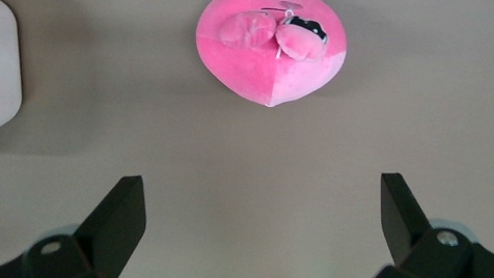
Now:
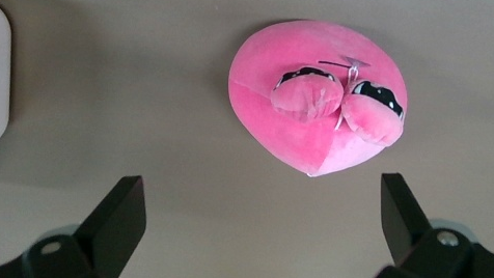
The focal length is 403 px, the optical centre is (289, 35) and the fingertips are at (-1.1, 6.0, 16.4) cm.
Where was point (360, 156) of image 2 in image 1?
[303, 81]
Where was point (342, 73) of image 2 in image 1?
[280, 14]
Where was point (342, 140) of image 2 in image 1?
[284, 67]
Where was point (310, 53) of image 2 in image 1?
[255, 3]
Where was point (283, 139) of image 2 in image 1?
[239, 74]
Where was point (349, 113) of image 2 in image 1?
[281, 39]
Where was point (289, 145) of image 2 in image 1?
[244, 79]
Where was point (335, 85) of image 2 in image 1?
[267, 17]
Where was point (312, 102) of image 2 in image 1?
[247, 29]
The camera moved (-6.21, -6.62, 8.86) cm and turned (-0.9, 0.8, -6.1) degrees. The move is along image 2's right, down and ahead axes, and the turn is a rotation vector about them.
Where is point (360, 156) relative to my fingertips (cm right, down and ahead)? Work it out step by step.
Match in image 1: (303, 81)
Lens distortion: small
With the camera's turn undone = (303, 81) rotated by (0.9, -0.8, 6.1) degrees = (293, 76)
Disparity in y = 76 - 156 = -80 px
Pixels from centre = 76 - 35 = 41 px
Depth = (focal length * move down - pixels from centre * move ahead) / disparity = (403 * (-6.62) - 41 * 8.86) / (-80) = (-2667.86 - 363.26) / (-80) = -3031.12 / (-80) = 37.9 cm
Right of the camera = (x - centre x) * depth / focal length = (360 - 289) * 37.9 / 403 = 6.7 cm
Down from the camera = (y - centre y) * depth / focal length = (156 - 35) * 37.9 / 403 = 11.4 cm
Offset = (right, down, depth) - fingertips = (6.7, 11.4, 37.9) - (-1.1, 6.0, 16.4) = (7.8, 5.4, 21.5) cm
Between the fingers? no
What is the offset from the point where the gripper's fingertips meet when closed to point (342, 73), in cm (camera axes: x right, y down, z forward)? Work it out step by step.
Match in image 1: (280, 14)
Lens distortion: small
With the camera's turn undone = (280, 14) rotated by (0.9, -0.8, 6.1) degrees = (277, 7)
Disparity in y = 7 - 73 = -66 px
Pixels from centre = 7 - 35 = -28 px
Depth = (focal length * move down - pixels from centre * move ahead) / disparity = (403 * (-6.62) - (-28) * 8.86) / (-66) = (-2667.86 - (-248.08)) / (-66) = -2419.78 / (-66) = 36.7 cm
Right of the camera = (x - centre x) * depth / focal length = (342 - 289) * 36.7 / 403 = 4.8 cm
Down from the camera = (y - centre y) * depth / focal length = (73 - 35) * 36.7 / 403 = 3.5 cm
Offset = (right, down, depth) - fingertips = (4.8, 3.5, 36.7) - (-1.1, 6.0, 16.4) = (5.9, -2.5, 20.3) cm
Between the fingers? no
